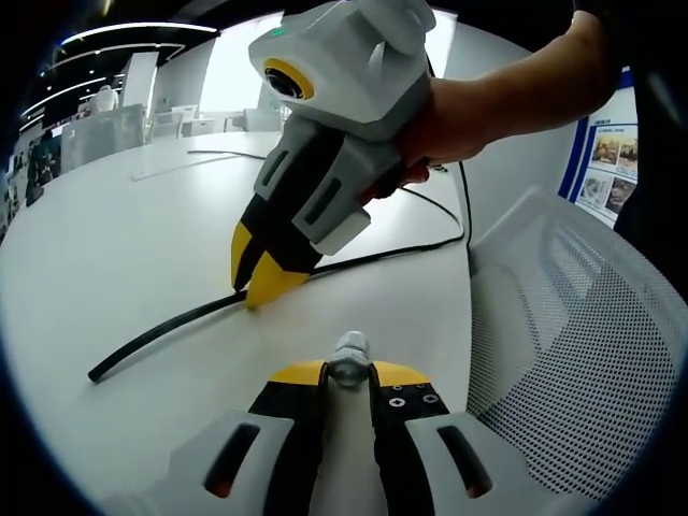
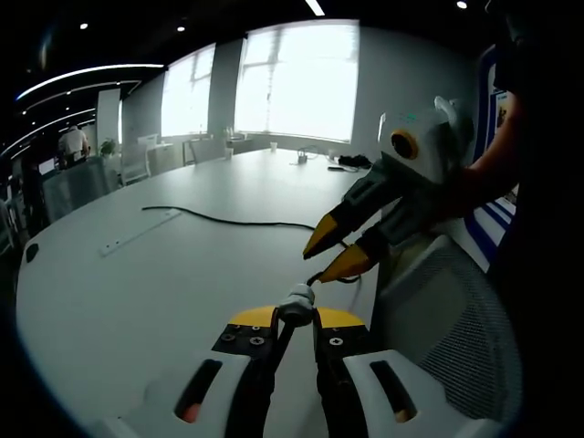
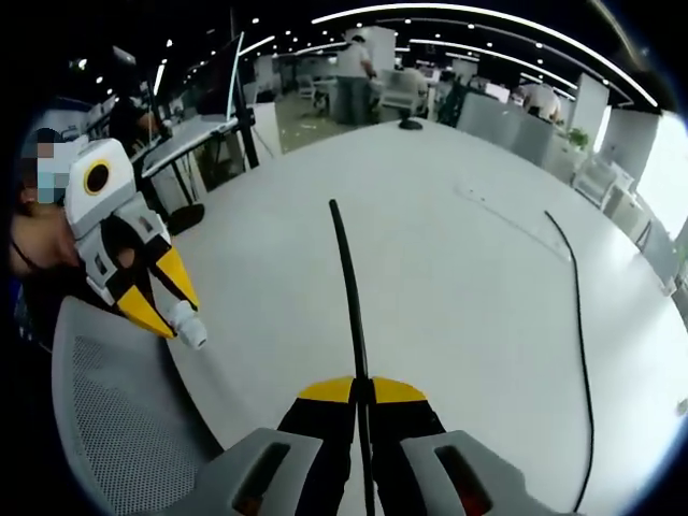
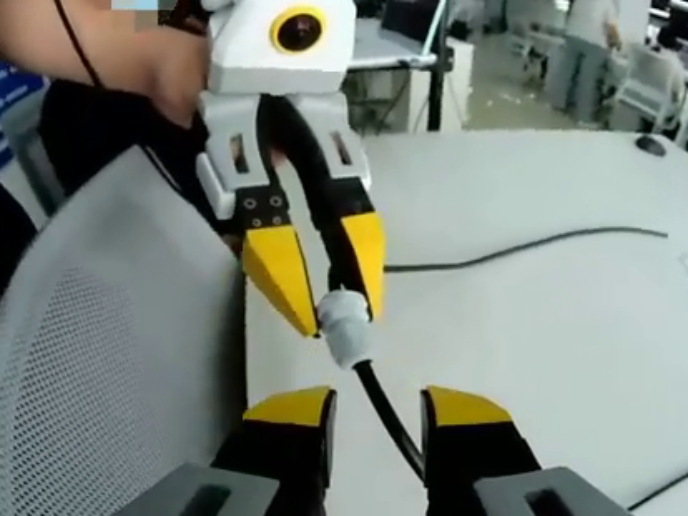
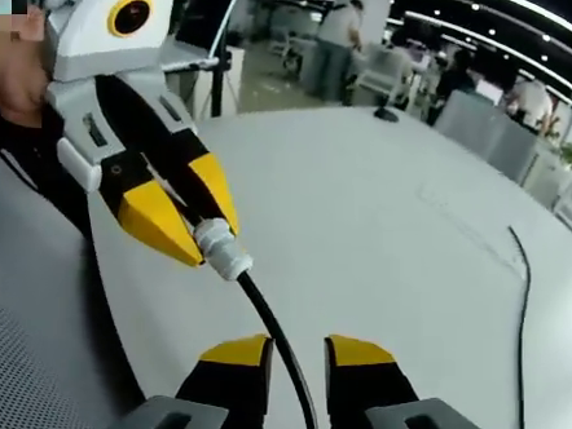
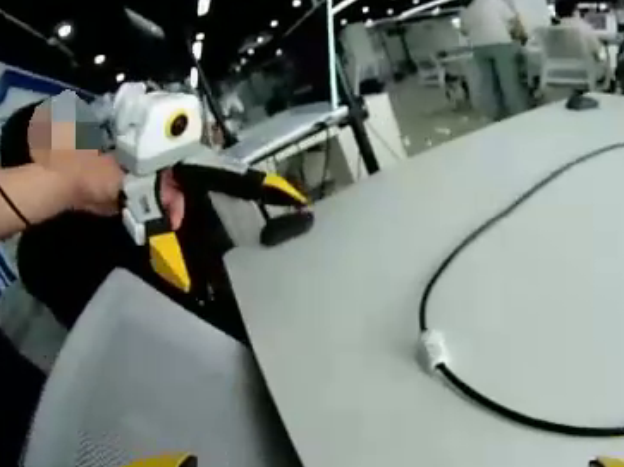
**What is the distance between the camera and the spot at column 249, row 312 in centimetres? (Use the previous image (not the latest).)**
27.2cm.

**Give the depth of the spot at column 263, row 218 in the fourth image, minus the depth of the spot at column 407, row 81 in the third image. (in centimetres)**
-184.8cm.

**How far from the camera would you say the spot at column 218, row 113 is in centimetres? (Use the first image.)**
303.7cm.

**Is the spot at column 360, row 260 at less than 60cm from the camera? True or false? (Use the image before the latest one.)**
True.

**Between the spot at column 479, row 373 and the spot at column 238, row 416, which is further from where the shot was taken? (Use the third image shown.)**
The spot at column 479, row 373.

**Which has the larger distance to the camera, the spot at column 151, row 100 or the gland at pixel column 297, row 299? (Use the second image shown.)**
The spot at column 151, row 100.

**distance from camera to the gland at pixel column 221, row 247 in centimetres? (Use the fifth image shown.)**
13.0cm.

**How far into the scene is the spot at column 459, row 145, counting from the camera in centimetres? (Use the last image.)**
64.6cm.

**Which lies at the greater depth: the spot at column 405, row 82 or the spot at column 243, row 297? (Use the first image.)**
The spot at column 243, row 297.

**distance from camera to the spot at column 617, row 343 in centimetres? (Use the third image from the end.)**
26.9cm.

